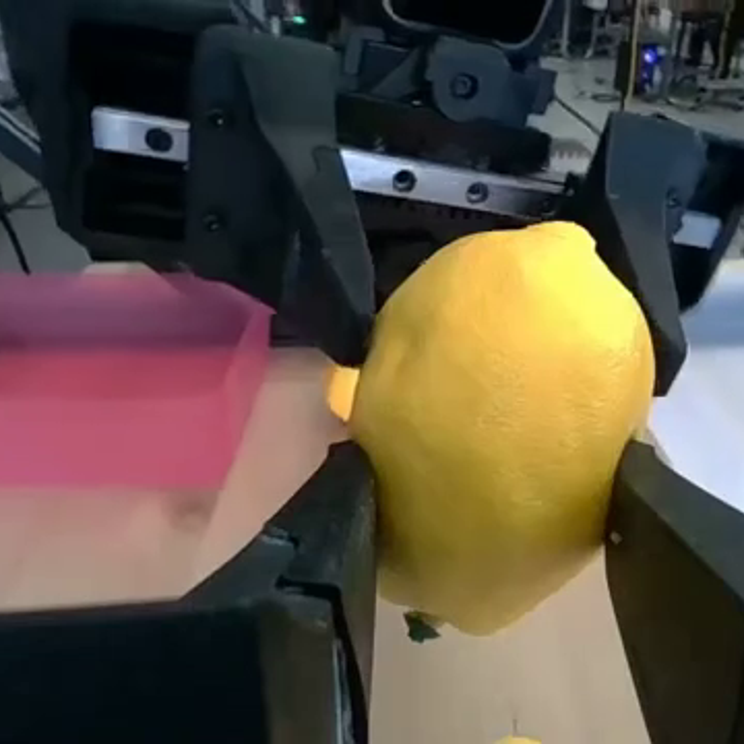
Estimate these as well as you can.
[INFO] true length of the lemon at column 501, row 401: 6.6 centimeters
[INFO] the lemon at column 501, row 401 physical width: 4.2 centimeters
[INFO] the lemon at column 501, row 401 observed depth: 9.4 centimeters
